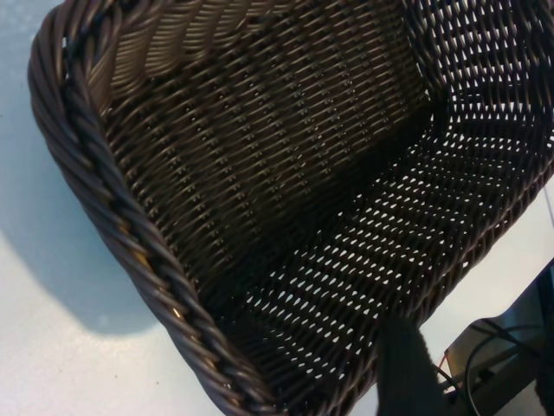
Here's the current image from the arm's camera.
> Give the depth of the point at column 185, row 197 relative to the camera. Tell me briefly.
The depth of the point at column 185, row 197 is 227 mm.
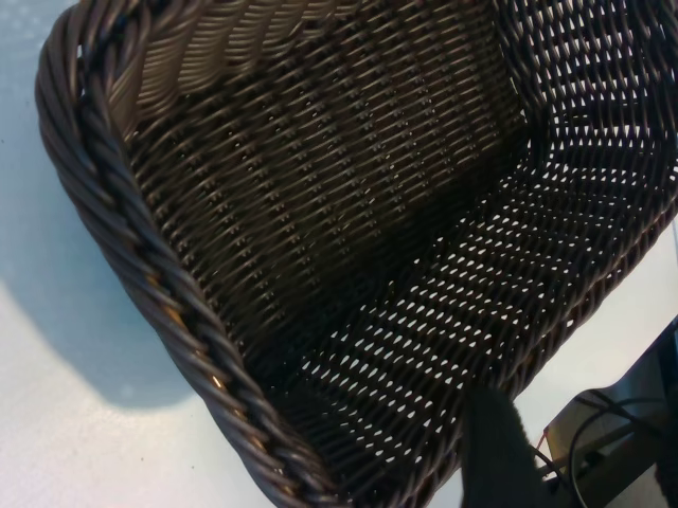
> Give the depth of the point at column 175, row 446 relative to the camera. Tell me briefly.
The depth of the point at column 175, row 446 is 248 mm.
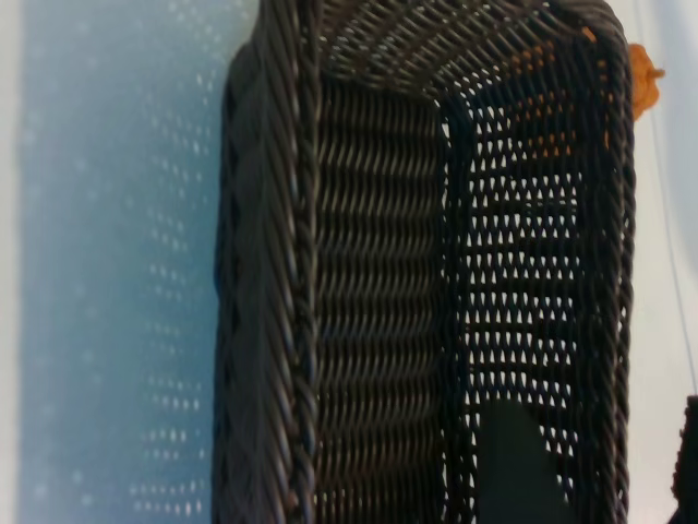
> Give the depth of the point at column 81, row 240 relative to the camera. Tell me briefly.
The depth of the point at column 81, row 240 is 189 mm.
